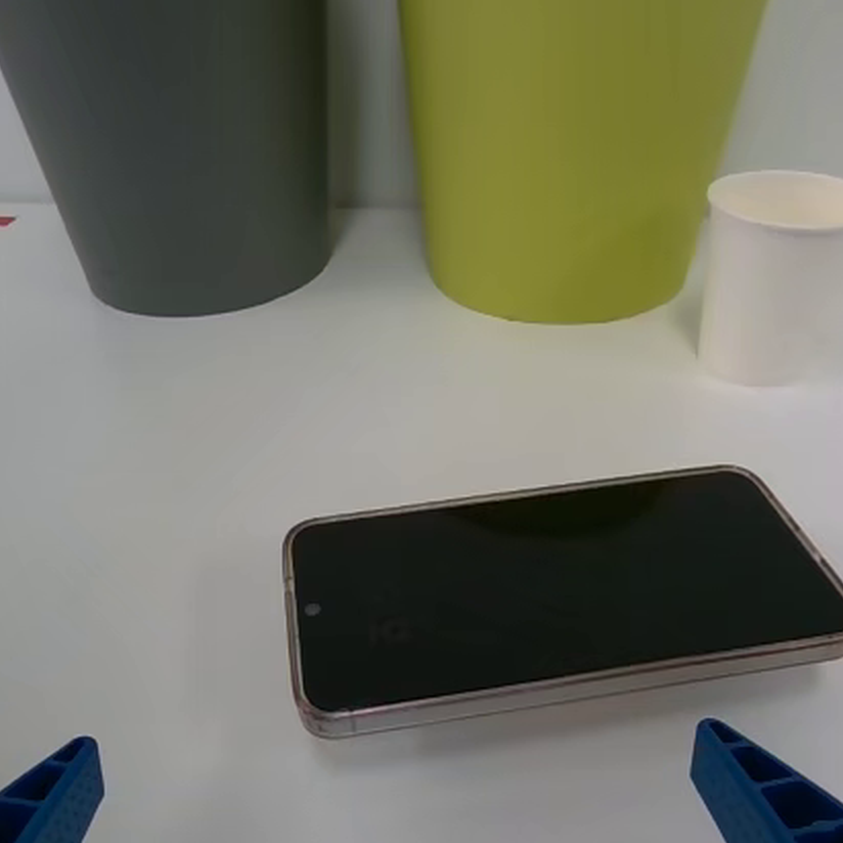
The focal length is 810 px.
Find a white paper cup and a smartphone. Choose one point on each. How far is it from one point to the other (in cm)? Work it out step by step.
White paper cup: at (774, 260), depth ≈ 33.8 cm
Smartphone: at (420, 614), depth ≈ 23.3 cm
Offset across the image ≈ 20.6 cm
Depth offset = 33.8 - 23.3 = 10.5 cm
Distance = √(offset across the image² + depth offset²) = √(20.6² + 10.5²) = 23.1 cm
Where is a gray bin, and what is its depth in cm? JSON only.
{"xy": [170, 70], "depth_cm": 37.9}
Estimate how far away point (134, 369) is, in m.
0.426
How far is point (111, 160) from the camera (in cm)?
40.9
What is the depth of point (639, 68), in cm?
35.0
